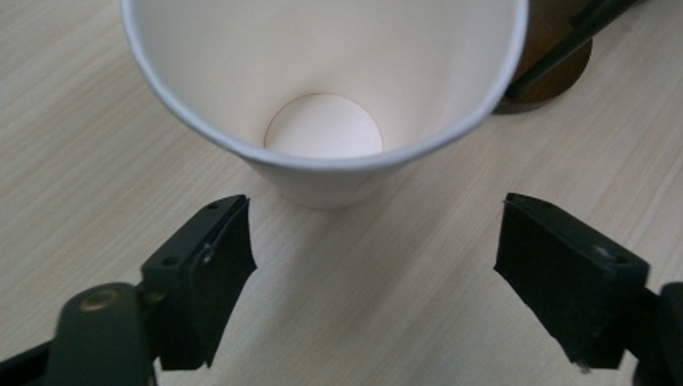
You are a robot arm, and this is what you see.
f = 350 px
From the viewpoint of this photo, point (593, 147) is 19.3 cm away.
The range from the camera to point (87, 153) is 17.0 cm.
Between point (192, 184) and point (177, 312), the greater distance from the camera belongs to point (192, 184).
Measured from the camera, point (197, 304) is 6.8 cm away.
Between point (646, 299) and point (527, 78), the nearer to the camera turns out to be point (646, 299).
